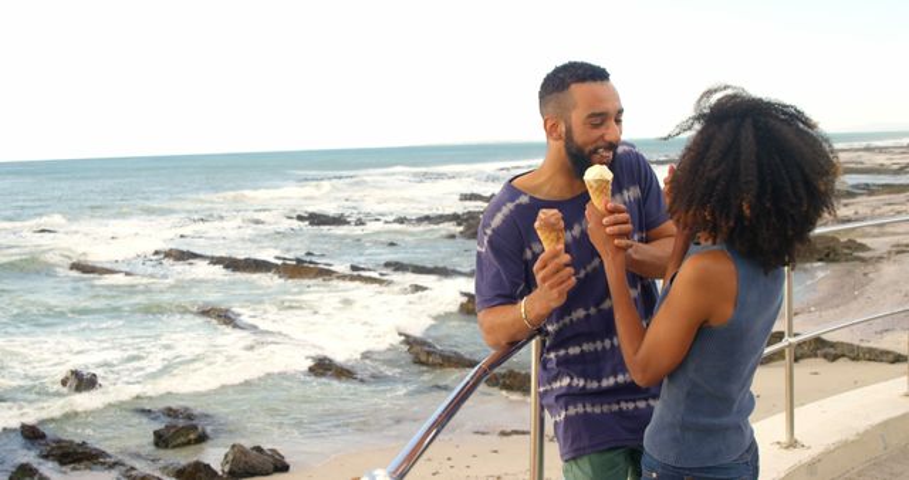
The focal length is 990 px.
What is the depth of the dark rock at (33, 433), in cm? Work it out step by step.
Edges: (19, 432), (47, 434)
Actual span ≈ 29.6 cm
Span in pixels = √((47 - 19)² + (434 - 432)²) = 28 px
Depth = focal length × actual span / span in pixels = 990 × 29.6 / 28 = 1046.6 cm
